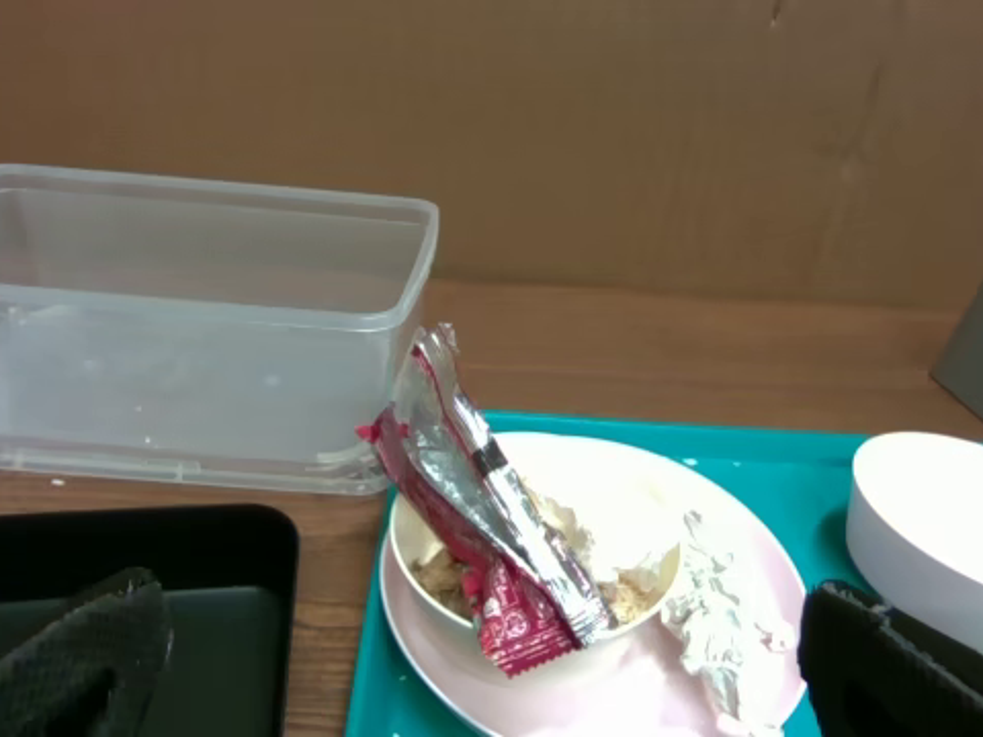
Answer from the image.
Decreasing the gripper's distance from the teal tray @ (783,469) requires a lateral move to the right.
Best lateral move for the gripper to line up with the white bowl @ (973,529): right.
